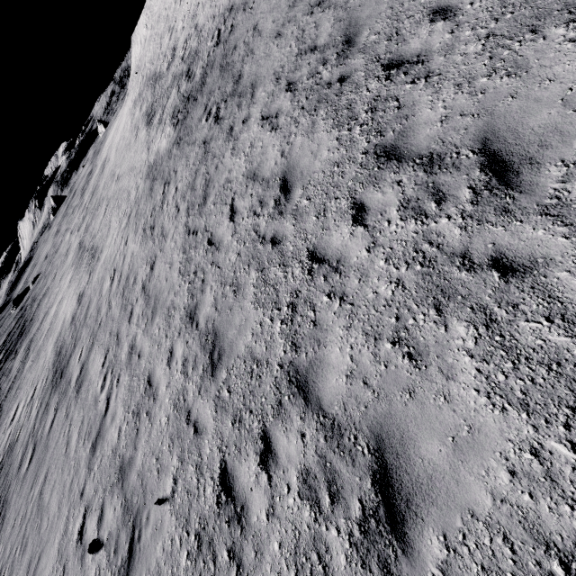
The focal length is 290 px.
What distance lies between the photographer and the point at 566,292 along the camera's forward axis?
280 centimetres

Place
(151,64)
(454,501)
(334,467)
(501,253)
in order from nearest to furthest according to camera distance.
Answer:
(454,501), (501,253), (334,467), (151,64)

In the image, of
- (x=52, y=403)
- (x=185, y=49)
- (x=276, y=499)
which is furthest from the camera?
(x=185, y=49)

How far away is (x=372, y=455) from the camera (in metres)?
3.43

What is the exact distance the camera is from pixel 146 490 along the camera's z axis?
6152 mm

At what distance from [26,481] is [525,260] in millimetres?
18172

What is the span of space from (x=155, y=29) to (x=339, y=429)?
5090cm

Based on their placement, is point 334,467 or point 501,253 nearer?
point 501,253

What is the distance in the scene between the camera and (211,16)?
19188mm

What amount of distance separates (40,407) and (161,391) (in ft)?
42.2

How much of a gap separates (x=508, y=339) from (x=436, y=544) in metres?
2.12

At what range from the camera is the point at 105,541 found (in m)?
6.45

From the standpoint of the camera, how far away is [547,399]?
103 inches

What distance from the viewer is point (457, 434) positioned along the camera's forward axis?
117 inches

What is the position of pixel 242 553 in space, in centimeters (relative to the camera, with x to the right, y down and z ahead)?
(-65, 379, 412)

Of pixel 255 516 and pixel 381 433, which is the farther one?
pixel 255 516

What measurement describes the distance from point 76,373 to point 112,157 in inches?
1328

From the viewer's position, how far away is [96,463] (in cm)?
820

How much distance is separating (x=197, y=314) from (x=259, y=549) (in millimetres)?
4813

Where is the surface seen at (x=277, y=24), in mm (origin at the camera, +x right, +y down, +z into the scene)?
(-386, -9812, 10734)

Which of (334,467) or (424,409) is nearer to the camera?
(424,409)

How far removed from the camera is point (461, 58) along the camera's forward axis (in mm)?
4613

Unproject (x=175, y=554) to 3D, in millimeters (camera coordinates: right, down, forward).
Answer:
(-1944, 4593, 4957)
